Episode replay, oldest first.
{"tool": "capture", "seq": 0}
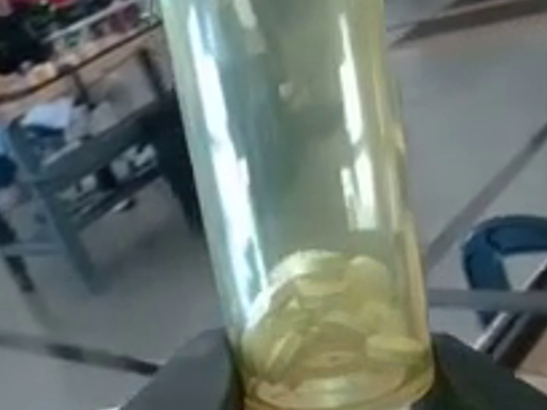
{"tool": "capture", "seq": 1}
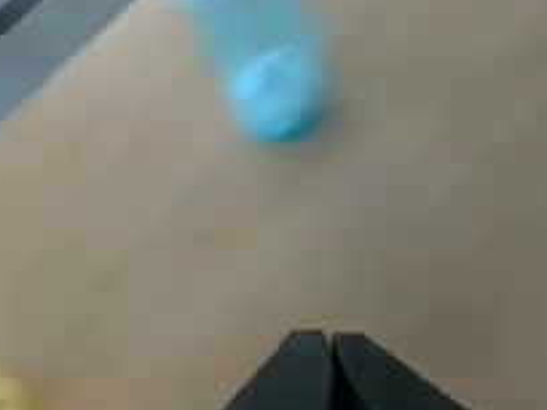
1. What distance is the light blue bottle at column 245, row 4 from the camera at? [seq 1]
0.18 metres
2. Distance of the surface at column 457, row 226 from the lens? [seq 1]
0.19 metres
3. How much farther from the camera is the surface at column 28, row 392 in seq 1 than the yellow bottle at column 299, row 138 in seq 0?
0.11 metres
